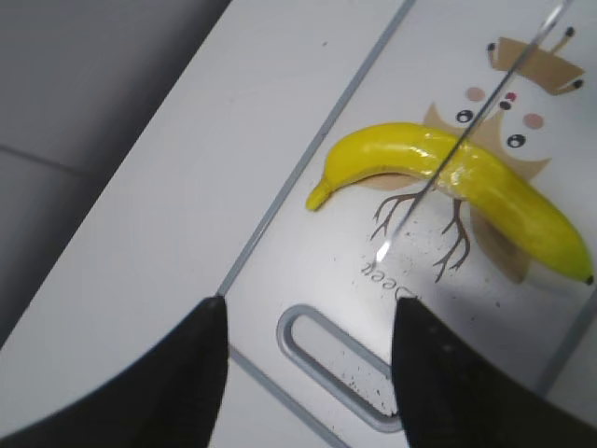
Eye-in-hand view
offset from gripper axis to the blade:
Right: 155 millimetres and up: 62 millimetres
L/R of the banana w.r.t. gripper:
Right
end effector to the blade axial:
242 millimetres
